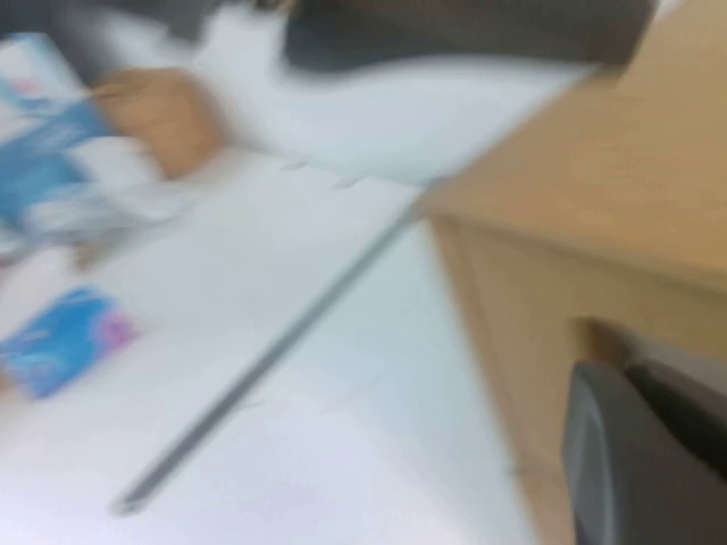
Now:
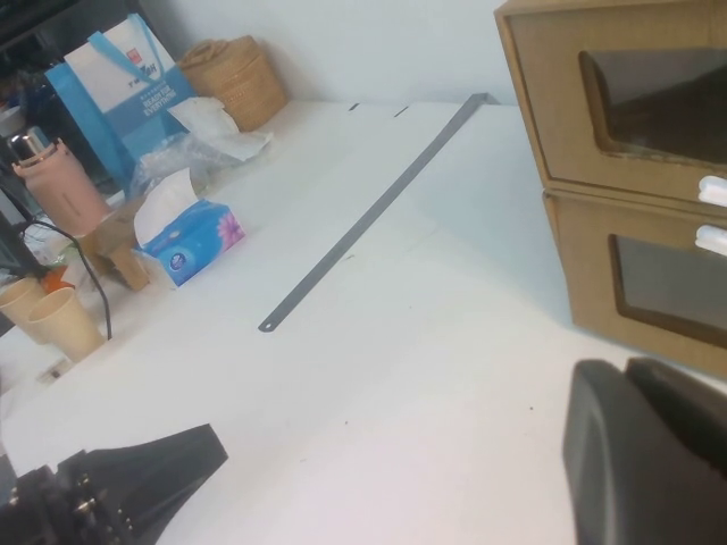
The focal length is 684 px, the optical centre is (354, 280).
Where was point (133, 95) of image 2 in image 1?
[23, 133]
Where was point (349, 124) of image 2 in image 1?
[287, 188]
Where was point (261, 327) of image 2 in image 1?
[114, 504]
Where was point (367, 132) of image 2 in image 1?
[306, 204]
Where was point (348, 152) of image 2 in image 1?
[279, 229]
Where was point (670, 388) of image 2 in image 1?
on the gripper
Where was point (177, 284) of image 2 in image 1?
[37, 396]
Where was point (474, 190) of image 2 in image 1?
[422, 320]
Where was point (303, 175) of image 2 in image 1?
[222, 253]
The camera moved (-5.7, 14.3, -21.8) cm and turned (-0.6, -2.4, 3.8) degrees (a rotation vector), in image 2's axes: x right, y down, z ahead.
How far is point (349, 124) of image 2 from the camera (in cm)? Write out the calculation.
Same point in image 1: (287, 188)
Lens distortion: small
Corrected for the turn = (287, 188) rotated by (0.6, 2.4, -3.8) degrees = (310, 185)
Disparity in y = 185 − 124 = 61 px
Pixels from centre = 185 − 280 = -95 px
Depth = (focal length × move down − pixels from centre × move ahead) ÷ disparity = (684 × 14.3 − (-95) × (-21.8)) ÷ 61 = (9781.2 − 2071) ÷ 61 = 7710.2 ÷ 61 = 126.4 cm
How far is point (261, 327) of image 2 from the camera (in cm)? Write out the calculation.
Same point in image 1: (114, 504)
Lens distortion: small
Corrected for the turn = (114, 504) rotated by (0.6, 2.4, -3.8) degrees = (161, 507)
Disparity in y = 507 − 327 = 180 px
Pixels from centre = 507 − 280 = 227 px
Depth = (focal length × move down − pixels from centre × move ahead) ÷ disparity = (684 × 14.3 − 227 × (-21.8)) ÷ 180 = (9781.2 − (-4948.6)) ÷ 180 = 14729.8 ÷ 180 = 81.8 cm
